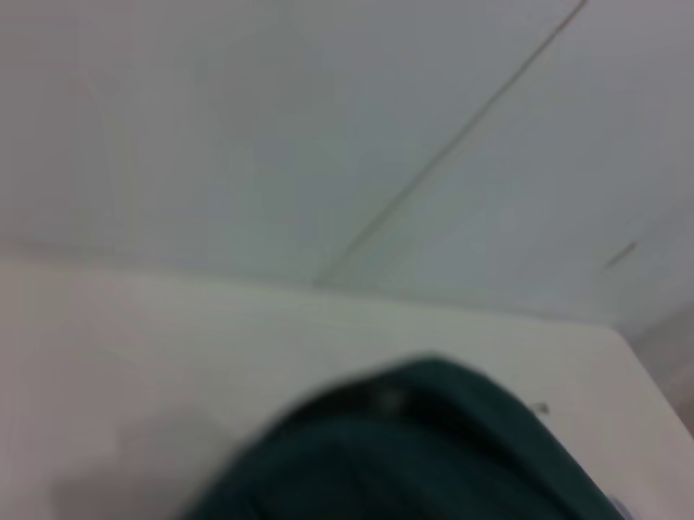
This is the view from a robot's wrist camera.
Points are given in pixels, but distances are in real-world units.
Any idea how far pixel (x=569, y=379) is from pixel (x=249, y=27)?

It comes to 24.1 in.

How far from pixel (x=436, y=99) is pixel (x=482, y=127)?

Estimated: 2.3 in.

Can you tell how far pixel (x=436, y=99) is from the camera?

The camera is 17.3 in from pixel (x=436, y=99).

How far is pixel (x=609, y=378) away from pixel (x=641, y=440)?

Straight line: 3.5 in.

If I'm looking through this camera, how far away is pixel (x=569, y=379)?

Close to 31.4 in.

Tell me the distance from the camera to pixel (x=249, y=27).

13.8 in.

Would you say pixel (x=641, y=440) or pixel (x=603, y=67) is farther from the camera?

I'd go with pixel (x=641, y=440).

